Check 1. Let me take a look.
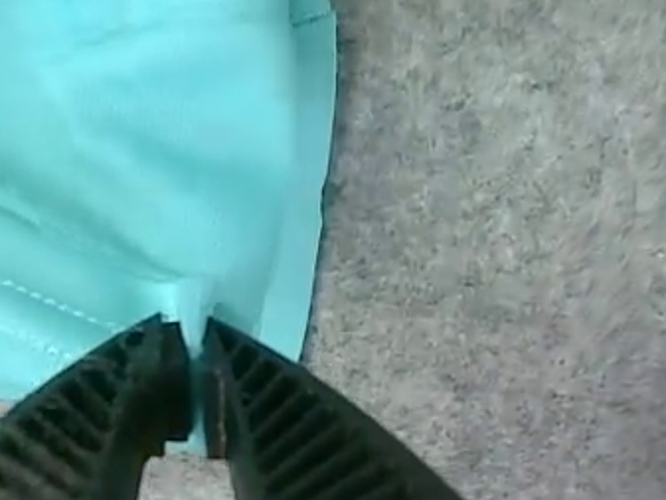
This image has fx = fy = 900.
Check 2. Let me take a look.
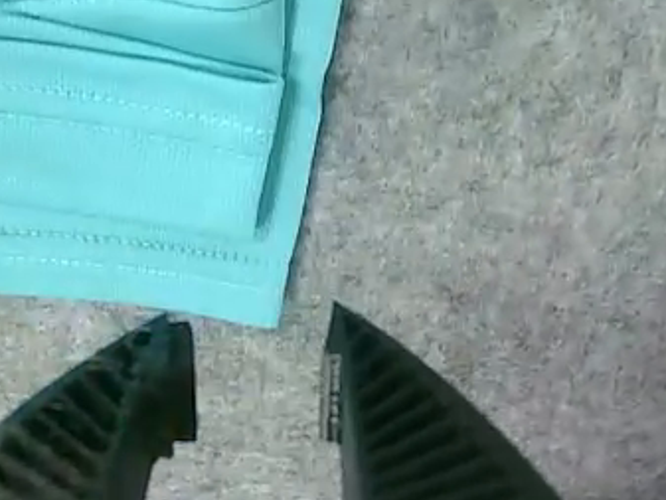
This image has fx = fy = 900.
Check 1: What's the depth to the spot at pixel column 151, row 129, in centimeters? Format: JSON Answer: {"value_cm": 17.5}
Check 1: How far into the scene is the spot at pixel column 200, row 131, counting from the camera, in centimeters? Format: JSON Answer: {"value_cm": 17.4}
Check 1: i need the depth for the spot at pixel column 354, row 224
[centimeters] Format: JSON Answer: {"value_cm": 20.6}
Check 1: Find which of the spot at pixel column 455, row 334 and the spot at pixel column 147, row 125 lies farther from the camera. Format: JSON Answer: {"value": "spot at pixel column 455, row 334"}
